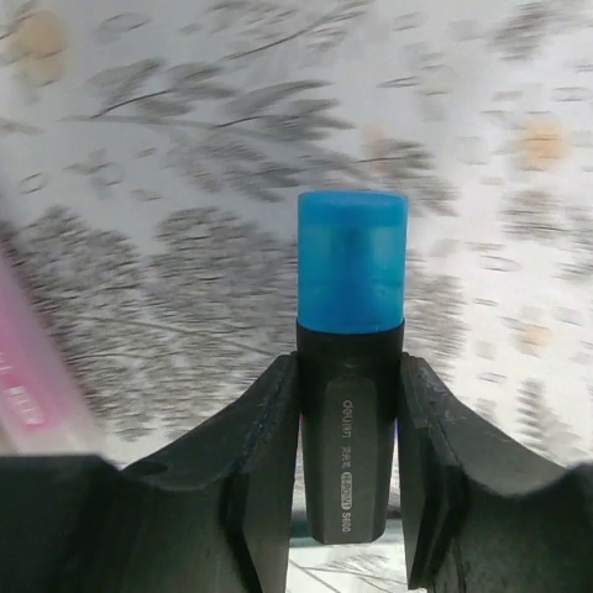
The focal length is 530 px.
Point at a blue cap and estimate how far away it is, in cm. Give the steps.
Position in the image: (351, 221)
Opposite edges: (298, 263), (404, 263)
Size in pixels = 404 - 298 = 106 px
Physical size ≈ 2.5 cm
Depth = focal length · physical size / size in pixels = 530 · 2.5 / 106 = 12.5 cm
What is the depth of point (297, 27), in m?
0.145
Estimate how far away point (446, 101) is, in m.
0.160
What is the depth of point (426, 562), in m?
0.080
